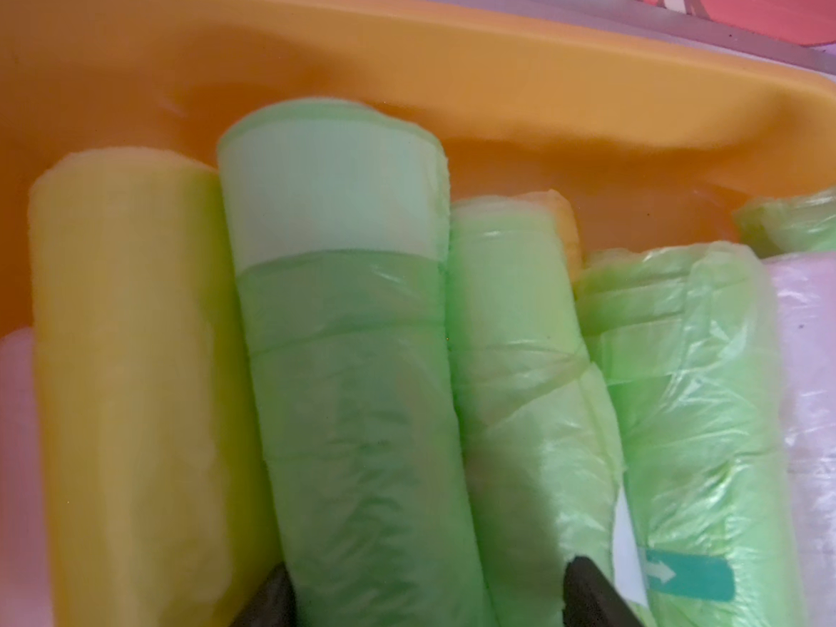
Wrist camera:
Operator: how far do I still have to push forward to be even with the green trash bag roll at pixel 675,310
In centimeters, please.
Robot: I'd say 5.1 cm.
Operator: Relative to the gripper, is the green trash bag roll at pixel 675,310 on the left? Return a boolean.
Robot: false
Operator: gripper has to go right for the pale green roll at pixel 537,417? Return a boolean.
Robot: true
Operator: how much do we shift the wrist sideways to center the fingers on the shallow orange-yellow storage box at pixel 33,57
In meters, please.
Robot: It comes to 0.100 m left.
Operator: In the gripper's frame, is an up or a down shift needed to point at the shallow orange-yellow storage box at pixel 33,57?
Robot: In the gripper's frame, the vertical direction toward the shallow orange-yellow storage box at pixel 33,57 is up.
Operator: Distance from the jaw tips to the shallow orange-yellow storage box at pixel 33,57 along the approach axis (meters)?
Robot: The shallow orange-yellow storage box at pixel 33,57: 0.074 m.
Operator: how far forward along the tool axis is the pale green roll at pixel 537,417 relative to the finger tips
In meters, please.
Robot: Roughly 0.023 m.
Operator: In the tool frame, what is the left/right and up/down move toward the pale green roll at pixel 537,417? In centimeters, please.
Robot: The in-plane displacement from the gripper axis to the pale green roll at pixel 537,417 amounts to 2.4 cm right and 2.2 cm up.
